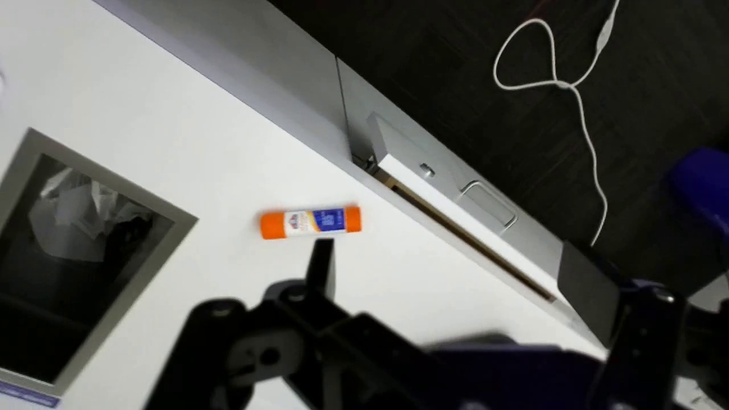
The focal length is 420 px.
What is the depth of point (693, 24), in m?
1.35
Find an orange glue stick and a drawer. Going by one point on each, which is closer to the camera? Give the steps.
Orange glue stick: pixel (310, 222), depth ≈ 43.9 cm
Drawer: pixel (472, 212), depth ≈ 57.1 cm
Depths: 43.9 < 57.1
Answer: orange glue stick
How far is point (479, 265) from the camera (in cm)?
52.6
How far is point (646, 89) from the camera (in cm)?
145.1
